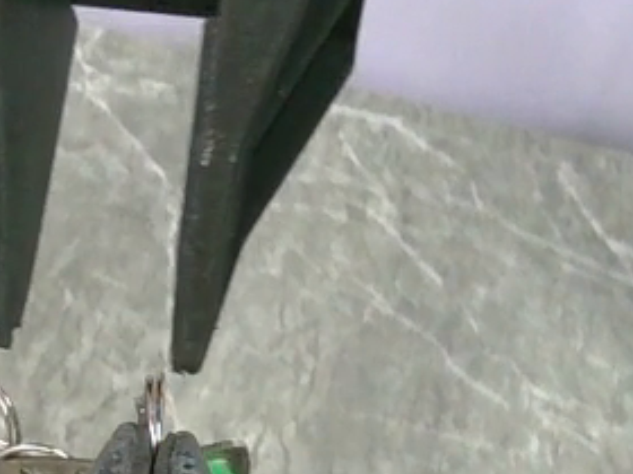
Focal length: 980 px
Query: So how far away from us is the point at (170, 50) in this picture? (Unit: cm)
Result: It's 83.2 centimetres away.
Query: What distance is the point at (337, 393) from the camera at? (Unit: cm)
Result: It's roughly 57.4 centimetres from the lens.
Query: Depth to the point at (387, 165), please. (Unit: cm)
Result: The depth is 73.6 centimetres.
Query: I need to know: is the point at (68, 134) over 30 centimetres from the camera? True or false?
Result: True
